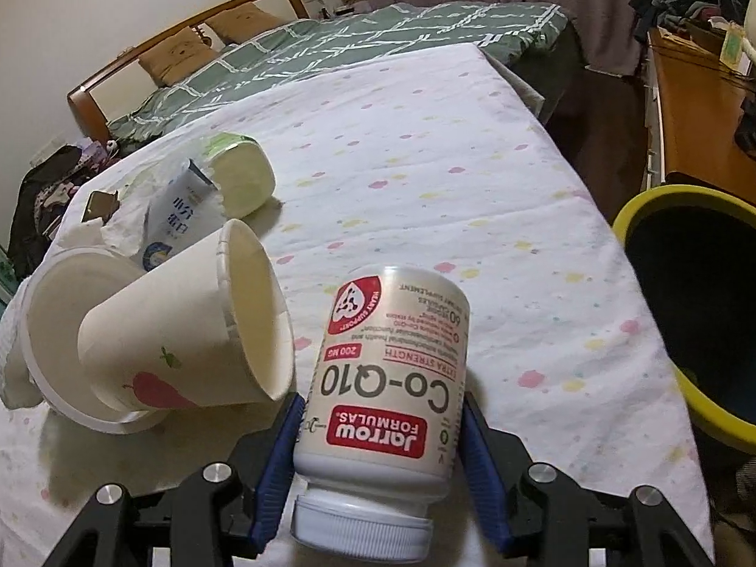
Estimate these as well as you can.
[request] So how far away from us is the table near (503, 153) in this picture? Measure in centimeters.
[reply] about 22.2 centimeters
[request] What's the grasp width for the white supplement bottle? Measure in centimeters.
[reply] about 4.2 centimeters
[request] Estimate depth: the white supplement bottle. Measure in centimeters.
[reply] about 9.2 centimeters
